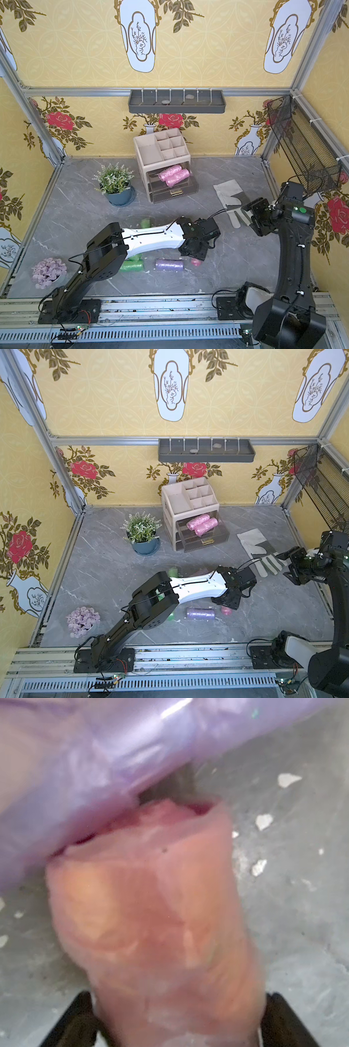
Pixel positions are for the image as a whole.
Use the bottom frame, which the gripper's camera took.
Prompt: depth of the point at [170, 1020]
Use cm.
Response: 8.0 cm

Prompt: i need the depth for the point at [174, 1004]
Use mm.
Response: 78 mm

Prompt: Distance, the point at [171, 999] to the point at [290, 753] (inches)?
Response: 2.6 in

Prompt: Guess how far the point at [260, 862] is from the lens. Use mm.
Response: 101 mm

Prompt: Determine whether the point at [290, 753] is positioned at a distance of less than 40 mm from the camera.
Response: Nope

